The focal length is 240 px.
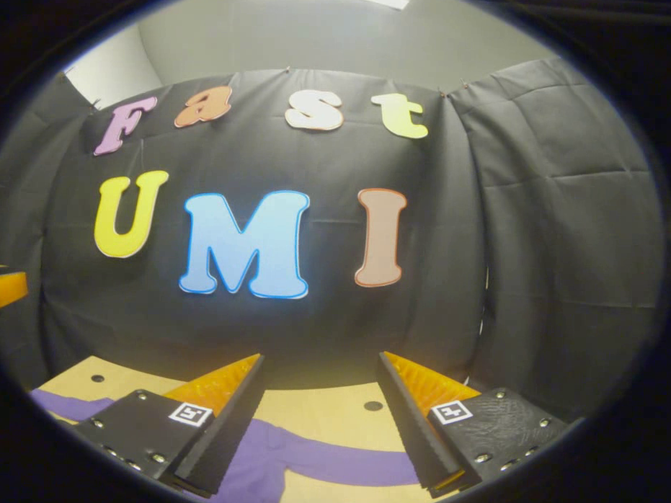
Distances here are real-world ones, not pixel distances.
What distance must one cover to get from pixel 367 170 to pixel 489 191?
46.3cm

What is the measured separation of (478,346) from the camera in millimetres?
615

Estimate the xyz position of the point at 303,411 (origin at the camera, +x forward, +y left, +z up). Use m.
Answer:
(0.480, 0.078, -0.489)

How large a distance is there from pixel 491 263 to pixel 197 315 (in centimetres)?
92.1

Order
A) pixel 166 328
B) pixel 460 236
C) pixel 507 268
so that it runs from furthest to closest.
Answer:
pixel 460 236 → pixel 507 268 → pixel 166 328

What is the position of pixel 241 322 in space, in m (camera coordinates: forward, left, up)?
(0.550, 0.247, -0.214)

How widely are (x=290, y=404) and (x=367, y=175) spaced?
2.678ft

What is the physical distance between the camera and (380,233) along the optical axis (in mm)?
677

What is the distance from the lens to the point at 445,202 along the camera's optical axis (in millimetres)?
737

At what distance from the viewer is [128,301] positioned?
469 mm

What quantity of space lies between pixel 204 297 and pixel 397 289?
1.848 ft

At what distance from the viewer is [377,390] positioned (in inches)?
23.85

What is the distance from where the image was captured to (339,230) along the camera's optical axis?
2.126ft

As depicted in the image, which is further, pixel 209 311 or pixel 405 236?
pixel 405 236

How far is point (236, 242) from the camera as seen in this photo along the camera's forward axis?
0.555 metres

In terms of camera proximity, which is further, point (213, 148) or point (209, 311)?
point (213, 148)

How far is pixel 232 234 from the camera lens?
55.6cm

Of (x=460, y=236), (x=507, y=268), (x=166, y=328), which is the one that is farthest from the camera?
(x=460, y=236)

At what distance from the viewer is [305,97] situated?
2.398 feet

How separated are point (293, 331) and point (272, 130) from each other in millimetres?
727

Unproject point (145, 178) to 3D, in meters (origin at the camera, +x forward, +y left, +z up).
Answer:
(0.529, 0.613, 0.280)

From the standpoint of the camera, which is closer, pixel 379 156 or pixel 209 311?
pixel 209 311

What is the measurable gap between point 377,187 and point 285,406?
0.792 meters
